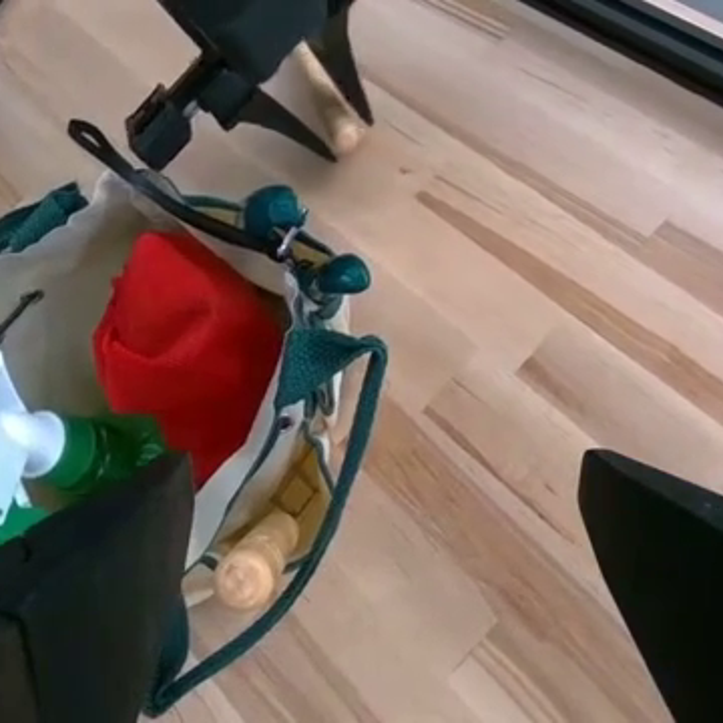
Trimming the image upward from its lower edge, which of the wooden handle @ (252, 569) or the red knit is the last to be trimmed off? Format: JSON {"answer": "the red knit"}
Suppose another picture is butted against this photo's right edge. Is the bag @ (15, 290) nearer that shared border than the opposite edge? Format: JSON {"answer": "no"}
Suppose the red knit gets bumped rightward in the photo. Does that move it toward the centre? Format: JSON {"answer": "yes"}
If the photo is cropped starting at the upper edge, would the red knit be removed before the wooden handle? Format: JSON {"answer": "yes"}
